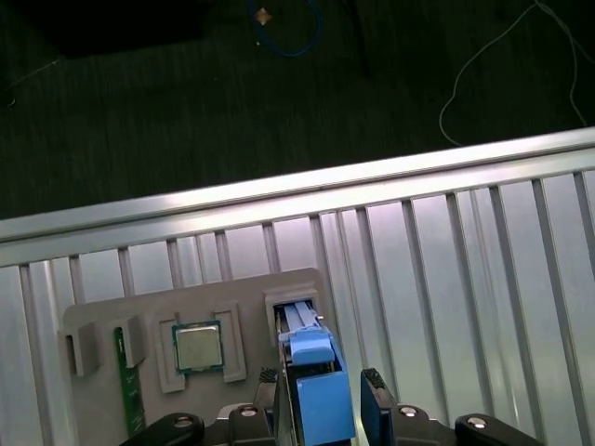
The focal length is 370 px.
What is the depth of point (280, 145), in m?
1.12
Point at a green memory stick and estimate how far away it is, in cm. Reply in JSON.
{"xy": [128, 375], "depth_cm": 26.8}
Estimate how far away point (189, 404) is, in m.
0.28
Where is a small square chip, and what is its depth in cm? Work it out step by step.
Location: (197, 341)
Edge pixels: (195, 322), (201, 371)
Apparent size = √((201 − 195)² + (371 − 322)²) = 49 px
True size ≈ 3.7 cm
Depth = focal length × true size ÷ apparent size = 370 × 3.7 ÷ 49 = 27.9 cm
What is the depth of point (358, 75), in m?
1.14
